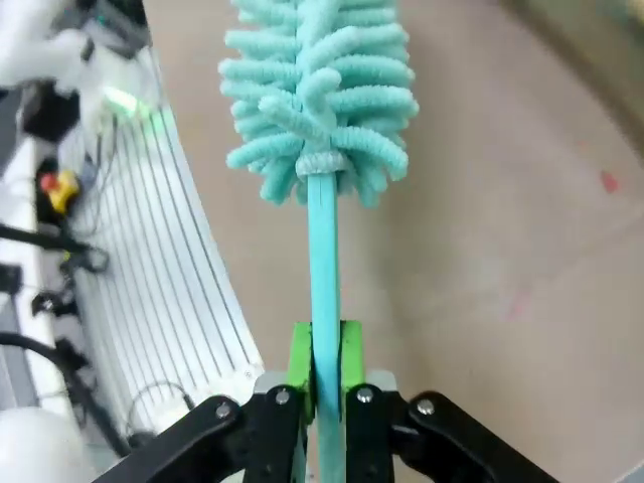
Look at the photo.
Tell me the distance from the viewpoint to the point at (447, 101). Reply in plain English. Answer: 340 mm, roughly.
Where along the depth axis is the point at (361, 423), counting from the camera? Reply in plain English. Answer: The camera is 89 mm from the point at (361, 423).
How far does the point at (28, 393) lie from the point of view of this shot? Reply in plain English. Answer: It's about 591 mm away.
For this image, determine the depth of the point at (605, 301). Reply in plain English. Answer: 253 mm from the camera.
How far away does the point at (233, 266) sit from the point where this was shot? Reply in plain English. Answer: The point at (233, 266) sits about 394 mm away.
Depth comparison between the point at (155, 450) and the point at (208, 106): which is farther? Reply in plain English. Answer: The point at (208, 106), it's more distant.
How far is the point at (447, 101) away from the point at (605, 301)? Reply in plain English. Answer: Roughly 249 mm in a straight line.
